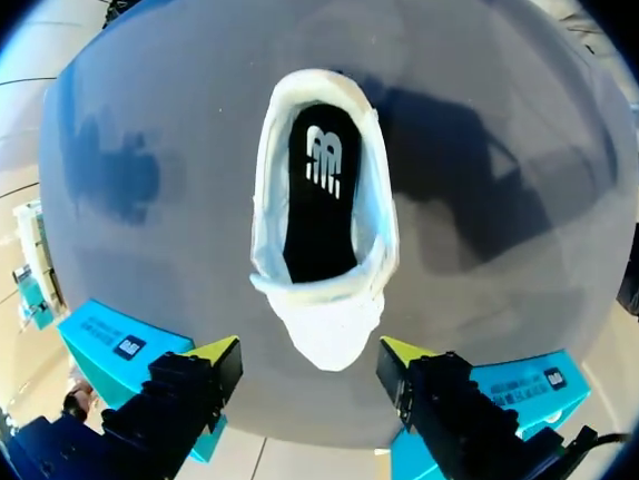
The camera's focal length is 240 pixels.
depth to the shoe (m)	0.210
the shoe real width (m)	0.093
